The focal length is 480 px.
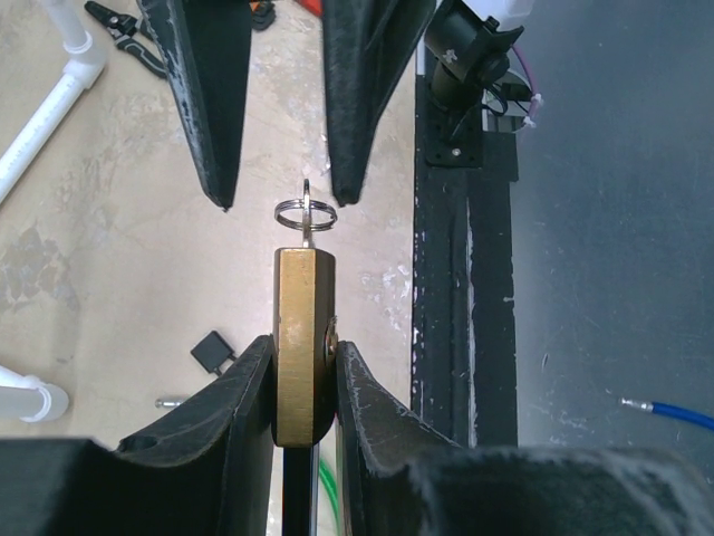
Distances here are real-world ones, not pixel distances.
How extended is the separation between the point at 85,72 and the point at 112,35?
80mm

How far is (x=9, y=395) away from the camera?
37.7 centimetres

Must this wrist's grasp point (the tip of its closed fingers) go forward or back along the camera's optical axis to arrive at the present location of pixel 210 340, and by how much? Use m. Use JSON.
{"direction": "forward", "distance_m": 0.341}

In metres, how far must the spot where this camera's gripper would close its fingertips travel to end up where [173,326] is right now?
0.404

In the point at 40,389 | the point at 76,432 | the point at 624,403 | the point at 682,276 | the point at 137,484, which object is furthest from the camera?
the point at 682,276

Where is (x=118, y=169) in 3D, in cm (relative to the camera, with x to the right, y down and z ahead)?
(-28.2, -11.7, 55.1)

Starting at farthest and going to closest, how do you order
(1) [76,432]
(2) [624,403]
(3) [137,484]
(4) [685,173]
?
(4) [685,173] → (2) [624,403] → (1) [76,432] → (3) [137,484]

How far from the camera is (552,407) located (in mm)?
513

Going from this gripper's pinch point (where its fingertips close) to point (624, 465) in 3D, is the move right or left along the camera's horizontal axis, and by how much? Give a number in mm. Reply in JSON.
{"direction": "right", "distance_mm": 35}

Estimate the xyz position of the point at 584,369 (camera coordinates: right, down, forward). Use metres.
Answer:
(0.245, 0.109, 0.527)

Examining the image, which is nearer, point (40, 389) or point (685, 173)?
point (40, 389)

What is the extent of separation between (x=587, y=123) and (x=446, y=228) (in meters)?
0.236

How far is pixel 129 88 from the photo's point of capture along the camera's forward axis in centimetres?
58.2

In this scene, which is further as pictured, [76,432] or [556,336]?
[556,336]

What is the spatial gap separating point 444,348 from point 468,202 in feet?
0.573

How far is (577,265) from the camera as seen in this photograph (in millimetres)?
561

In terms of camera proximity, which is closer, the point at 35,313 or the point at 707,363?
the point at 35,313

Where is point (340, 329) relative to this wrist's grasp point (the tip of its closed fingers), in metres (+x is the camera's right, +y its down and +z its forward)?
(-0.002, 0.042, 0.374)

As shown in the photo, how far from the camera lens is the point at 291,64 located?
61.2 cm

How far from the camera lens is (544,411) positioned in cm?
51.1

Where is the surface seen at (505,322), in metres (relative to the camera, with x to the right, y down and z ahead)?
(0.163, 0.060, 0.535)

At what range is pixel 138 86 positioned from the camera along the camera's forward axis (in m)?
0.584

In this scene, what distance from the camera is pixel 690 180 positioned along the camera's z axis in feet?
1.987

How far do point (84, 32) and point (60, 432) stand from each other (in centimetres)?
44.0

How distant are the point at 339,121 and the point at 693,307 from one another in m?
0.590

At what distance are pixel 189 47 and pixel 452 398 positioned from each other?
1.502 feet

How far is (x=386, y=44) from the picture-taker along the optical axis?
0.435 feet
